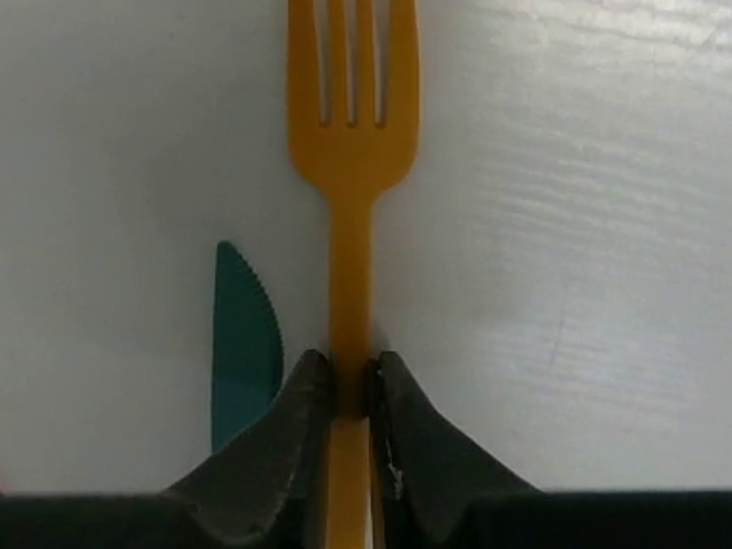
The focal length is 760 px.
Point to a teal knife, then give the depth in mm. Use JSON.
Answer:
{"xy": [244, 350], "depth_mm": 151}

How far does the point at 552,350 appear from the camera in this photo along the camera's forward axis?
0.149 meters

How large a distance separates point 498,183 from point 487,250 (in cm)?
1.3

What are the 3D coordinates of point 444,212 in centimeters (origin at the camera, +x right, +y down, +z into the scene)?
(1.4, -1.1, 13.8)

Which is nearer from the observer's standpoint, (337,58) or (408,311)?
(337,58)

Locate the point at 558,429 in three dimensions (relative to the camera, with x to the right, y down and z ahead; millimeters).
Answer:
(40, 32, 157)

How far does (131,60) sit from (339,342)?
0.063 m

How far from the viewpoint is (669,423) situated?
0.156 meters

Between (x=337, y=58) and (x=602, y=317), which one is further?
(x=602, y=317)

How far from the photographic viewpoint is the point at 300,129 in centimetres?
12.9

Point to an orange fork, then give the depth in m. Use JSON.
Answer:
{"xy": [350, 129], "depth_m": 0.128}

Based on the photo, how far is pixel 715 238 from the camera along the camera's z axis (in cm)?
13.9

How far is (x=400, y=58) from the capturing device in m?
0.124

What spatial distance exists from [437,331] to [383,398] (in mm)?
28

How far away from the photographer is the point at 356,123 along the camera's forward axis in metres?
0.129

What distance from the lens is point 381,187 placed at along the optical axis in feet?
0.435

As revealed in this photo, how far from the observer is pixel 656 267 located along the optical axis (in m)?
0.142

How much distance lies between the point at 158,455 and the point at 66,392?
24mm
